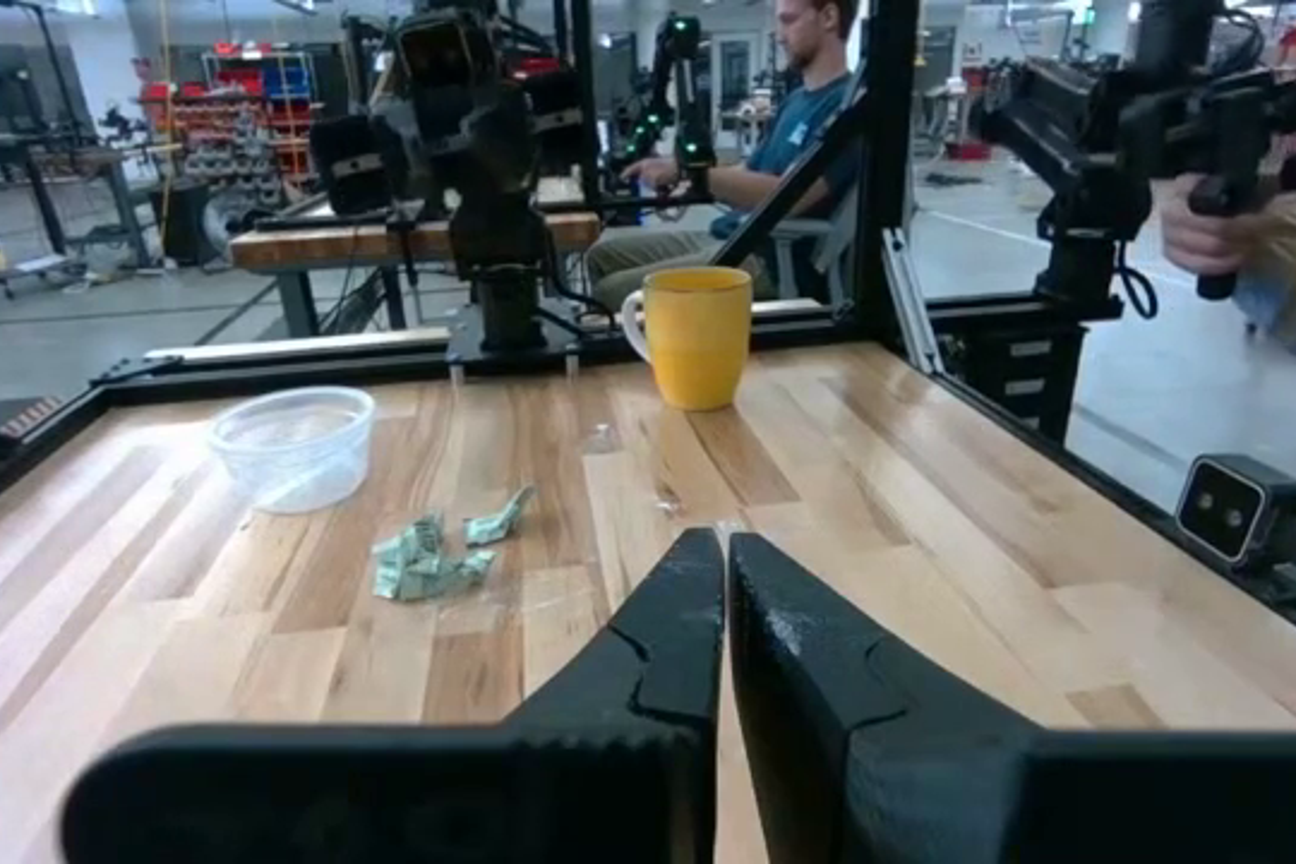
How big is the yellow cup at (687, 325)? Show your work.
Actual size ≈ 11.3 cm
Edges: (687, 270), (687, 409)
Size in the image = 409 − 270 = 139 px
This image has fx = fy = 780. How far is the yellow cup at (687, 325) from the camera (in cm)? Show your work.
Depth = focal length × actual size / size in the image = 780 × 11.3 / 139 = 63.4 cm
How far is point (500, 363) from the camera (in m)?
0.722
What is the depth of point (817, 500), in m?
0.492
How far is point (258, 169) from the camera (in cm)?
413.6
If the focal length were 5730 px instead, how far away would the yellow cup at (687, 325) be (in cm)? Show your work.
Depth = focal length × actual size / size in the image = 5730 × 11.3 / 139 = 465.8 cm
